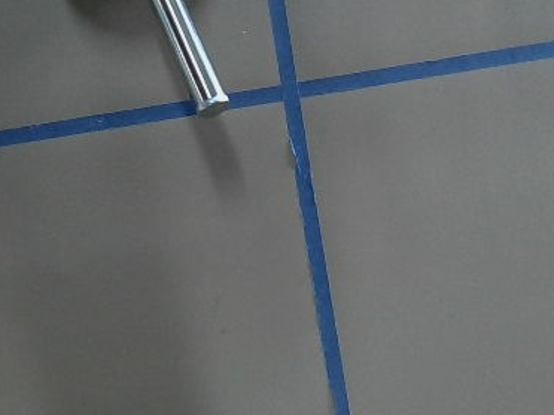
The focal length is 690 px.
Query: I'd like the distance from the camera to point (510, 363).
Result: 411 mm
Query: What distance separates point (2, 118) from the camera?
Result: 419 mm
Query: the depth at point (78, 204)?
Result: 416 mm
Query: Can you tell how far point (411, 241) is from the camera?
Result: 415 mm
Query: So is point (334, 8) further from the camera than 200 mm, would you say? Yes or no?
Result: yes
